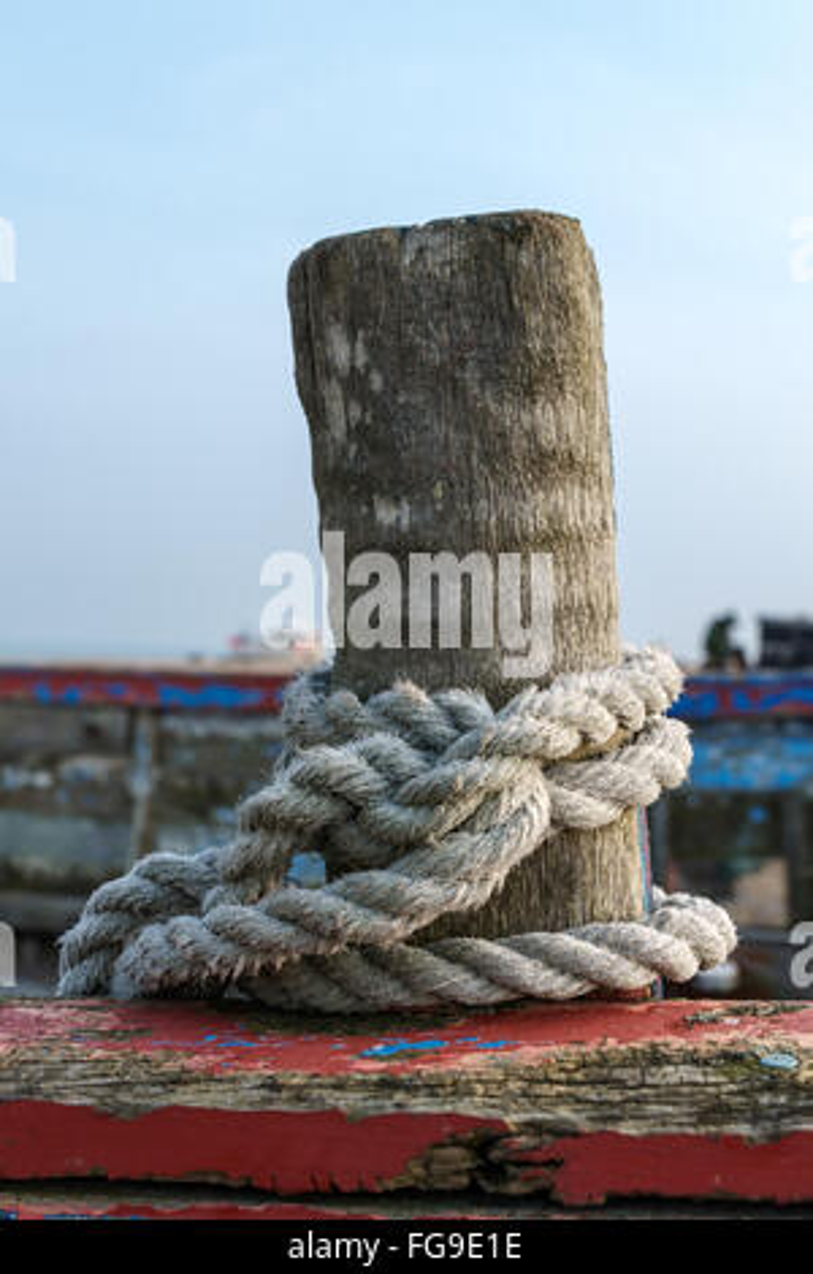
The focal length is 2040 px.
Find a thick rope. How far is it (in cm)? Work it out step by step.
Location: (413, 857)
Edges: (66, 955), (684, 776)
Span in pixels = √((684 - 66)² + (955 - 776)²) = 643 px
Physical span ≈ 30.0 cm
Distance from the camera = focal length · physical span / span in pixels = 2040 · 30.0 / 643 = 95.2 cm
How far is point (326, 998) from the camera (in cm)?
94.8
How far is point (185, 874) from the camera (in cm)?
103.3
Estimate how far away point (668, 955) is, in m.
0.960
